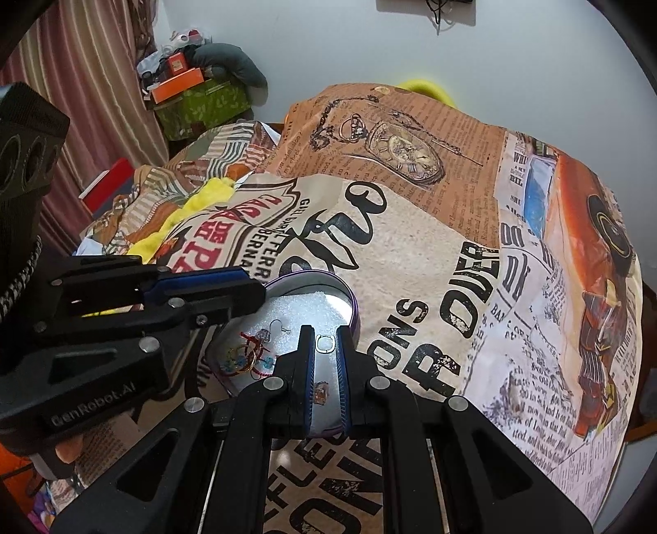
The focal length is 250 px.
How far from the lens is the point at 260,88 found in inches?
48.26

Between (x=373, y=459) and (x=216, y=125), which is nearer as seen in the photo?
(x=373, y=459)

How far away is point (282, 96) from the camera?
1.23 metres

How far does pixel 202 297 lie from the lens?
10.2 cm

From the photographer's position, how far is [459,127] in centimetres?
38.5

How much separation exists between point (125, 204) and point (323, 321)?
33.13 inches

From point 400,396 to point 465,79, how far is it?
1.21m

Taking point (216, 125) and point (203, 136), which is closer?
point (203, 136)

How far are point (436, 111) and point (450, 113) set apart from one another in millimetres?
31

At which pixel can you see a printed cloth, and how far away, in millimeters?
(431, 255), 212 millimeters

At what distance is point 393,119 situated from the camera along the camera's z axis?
1.215ft

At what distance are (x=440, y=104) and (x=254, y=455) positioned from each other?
23.67 inches

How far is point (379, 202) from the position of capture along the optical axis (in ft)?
0.80

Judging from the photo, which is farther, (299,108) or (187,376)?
(299,108)

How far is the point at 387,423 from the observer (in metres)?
0.06

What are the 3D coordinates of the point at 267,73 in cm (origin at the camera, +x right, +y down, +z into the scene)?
(-30.3, -115.1, 111.8)

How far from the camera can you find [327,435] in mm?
122

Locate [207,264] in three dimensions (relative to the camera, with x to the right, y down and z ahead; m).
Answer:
(-0.100, -0.007, 0.211)
